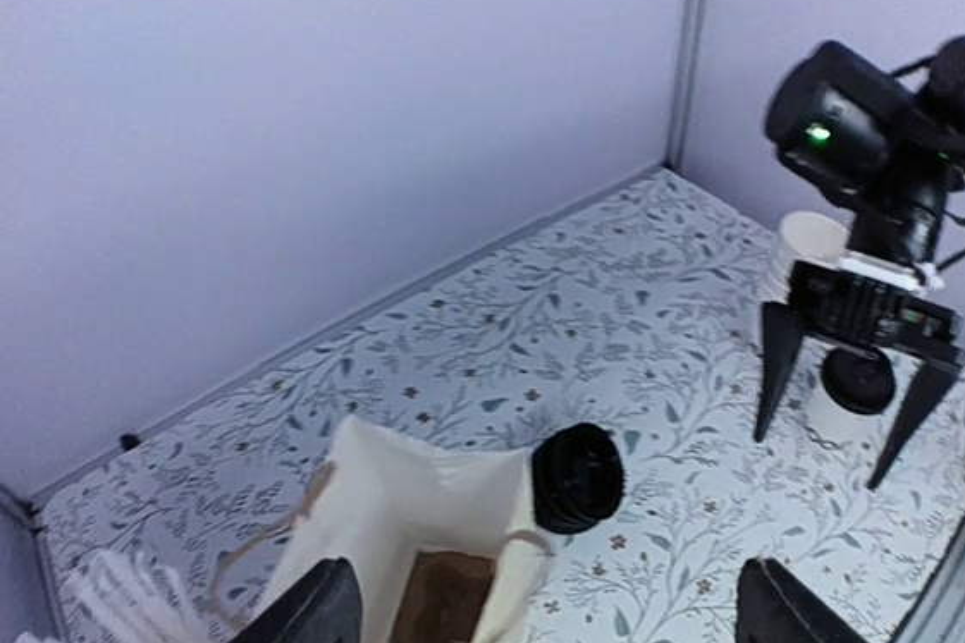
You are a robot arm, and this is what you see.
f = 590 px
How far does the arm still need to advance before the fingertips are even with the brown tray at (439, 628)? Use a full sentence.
The approach depth from the fingertips to the brown tray at (439, 628) is about 0.21 m.
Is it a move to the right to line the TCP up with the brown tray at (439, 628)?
no
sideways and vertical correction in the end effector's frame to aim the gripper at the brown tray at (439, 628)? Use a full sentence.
In the tool frame, pointing the fingers straight at the brown tray at (439, 628) calls for a shift of 0.09 m left and 0.35 m down.
